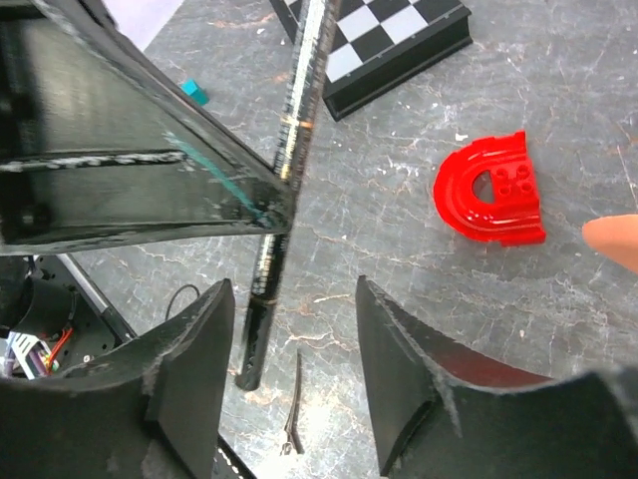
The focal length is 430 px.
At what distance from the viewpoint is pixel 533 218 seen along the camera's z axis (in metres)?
0.35

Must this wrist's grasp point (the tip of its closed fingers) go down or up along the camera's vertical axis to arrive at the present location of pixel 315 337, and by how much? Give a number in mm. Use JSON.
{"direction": "down", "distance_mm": 70}

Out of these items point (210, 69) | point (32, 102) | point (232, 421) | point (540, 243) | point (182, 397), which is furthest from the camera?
point (210, 69)

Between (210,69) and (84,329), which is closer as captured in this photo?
(84,329)

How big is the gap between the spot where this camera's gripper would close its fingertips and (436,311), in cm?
23.6

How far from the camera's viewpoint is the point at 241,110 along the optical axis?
0.52m

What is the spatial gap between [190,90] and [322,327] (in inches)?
13.48

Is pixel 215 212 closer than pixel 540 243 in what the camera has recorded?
Yes

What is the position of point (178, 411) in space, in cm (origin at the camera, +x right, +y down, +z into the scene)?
(-2.4, 3.0, 7.4)

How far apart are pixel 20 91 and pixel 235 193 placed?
6.3 centimetres

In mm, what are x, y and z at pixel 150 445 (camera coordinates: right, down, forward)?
(-25, 30, 61)

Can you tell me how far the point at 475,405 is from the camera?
0.05 m

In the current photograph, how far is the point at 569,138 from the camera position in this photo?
370 mm

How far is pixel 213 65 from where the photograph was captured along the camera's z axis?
57.0 centimetres

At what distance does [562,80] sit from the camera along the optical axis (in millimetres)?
391

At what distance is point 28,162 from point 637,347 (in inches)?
14.34

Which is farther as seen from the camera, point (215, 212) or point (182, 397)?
point (215, 212)

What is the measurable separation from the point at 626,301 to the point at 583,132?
14.4cm

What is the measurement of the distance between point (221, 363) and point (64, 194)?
6.7 centimetres

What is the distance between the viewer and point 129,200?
12.3 centimetres

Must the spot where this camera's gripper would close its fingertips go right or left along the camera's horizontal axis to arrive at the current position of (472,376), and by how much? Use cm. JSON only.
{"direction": "right", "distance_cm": 3.3}

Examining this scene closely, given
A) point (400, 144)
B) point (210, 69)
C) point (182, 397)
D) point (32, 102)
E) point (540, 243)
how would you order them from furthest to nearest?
point (210, 69) > point (400, 144) > point (540, 243) > point (32, 102) > point (182, 397)

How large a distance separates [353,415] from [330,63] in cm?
33.8

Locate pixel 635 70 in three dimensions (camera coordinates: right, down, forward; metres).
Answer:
(0.265, -0.142, 0.371)

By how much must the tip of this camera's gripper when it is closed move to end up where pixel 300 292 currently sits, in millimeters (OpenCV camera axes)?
(-9, 33, 256)

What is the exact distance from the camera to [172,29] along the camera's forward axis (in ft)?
2.08

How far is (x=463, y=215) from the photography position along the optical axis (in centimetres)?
36.1
